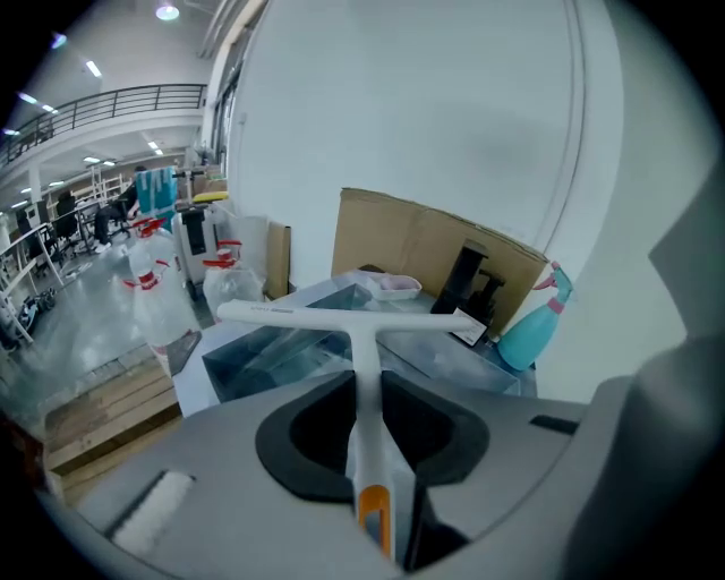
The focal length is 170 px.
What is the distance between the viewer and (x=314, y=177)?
1.964 feet

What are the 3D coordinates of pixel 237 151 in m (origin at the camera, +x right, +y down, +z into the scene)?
(-1.066, -1.160, 1.003)

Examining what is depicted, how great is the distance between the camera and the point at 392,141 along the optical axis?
38.6cm

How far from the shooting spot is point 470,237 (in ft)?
1.129

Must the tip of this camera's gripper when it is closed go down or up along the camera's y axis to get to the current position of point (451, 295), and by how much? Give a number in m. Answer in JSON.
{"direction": "up", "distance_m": 0.045}

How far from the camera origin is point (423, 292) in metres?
0.436

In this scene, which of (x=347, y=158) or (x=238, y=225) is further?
(x=238, y=225)

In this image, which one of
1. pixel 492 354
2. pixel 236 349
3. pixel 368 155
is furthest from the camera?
pixel 368 155

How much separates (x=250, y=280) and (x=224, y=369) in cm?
55.8

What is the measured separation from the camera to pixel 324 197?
23.76 inches

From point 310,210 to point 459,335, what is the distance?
695 mm

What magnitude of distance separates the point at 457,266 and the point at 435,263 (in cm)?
13.2

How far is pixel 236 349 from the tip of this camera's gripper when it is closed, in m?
0.238

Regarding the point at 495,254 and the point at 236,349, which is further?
the point at 495,254

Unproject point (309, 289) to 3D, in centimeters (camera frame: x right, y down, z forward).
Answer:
(-11.6, 0.1, 35.6)

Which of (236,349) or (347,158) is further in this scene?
(347,158)

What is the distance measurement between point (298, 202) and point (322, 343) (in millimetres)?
642

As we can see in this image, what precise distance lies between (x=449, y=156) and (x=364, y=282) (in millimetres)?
378

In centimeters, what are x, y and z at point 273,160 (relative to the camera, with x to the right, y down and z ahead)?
(-48.8, -69.5, 73.0)

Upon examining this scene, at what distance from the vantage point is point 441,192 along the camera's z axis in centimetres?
37.0

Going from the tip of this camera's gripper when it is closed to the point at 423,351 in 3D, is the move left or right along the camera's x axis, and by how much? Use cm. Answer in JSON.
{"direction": "right", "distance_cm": 12.3}

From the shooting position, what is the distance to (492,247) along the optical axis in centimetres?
32.0

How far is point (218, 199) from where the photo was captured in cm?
128.3

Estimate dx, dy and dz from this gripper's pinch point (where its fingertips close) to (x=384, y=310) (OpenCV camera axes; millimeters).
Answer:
(39, -2, 277)

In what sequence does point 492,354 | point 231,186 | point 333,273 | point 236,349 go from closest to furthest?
point 236,349 < point 492,354 < point 333,273 < point 231,186

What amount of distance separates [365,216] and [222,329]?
1.533 ft

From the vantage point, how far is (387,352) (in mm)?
414
